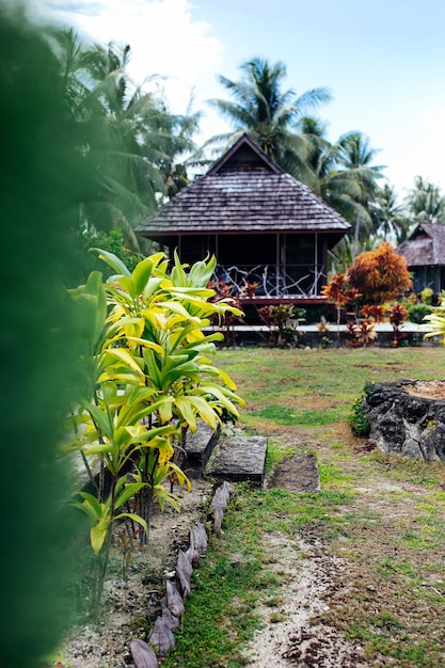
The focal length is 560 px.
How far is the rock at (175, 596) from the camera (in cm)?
238.9
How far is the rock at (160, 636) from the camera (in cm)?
218.2
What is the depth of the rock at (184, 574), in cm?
263.7
